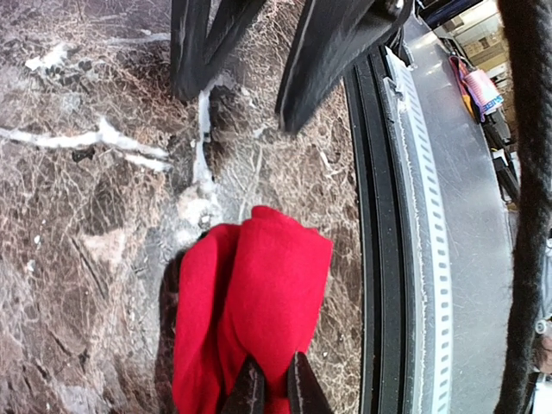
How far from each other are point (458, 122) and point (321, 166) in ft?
1.195

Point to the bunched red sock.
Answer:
[259,293]

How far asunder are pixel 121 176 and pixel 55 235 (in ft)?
0.101

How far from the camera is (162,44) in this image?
11.7 centimetres

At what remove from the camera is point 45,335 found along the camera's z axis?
0.066 metres

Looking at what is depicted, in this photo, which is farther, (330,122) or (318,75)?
(330,122)

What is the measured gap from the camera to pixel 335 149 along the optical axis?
16.8cm

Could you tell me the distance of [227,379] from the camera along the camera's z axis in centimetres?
8.4

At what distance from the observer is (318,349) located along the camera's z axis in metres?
0.124

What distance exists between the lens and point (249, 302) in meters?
0.086

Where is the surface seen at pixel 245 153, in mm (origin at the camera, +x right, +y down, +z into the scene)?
(-10, -24, 129)

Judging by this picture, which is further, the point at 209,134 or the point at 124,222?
the point at 209,134

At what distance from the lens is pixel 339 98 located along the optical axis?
18.8 cm

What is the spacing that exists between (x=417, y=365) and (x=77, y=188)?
0.215m

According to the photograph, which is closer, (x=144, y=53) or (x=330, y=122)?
(x=144, y=53)

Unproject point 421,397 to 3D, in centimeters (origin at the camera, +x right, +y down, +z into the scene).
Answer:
(10.5, 13.1, 15.8)

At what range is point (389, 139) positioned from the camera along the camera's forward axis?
0.217 metres

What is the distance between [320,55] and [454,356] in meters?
0.254
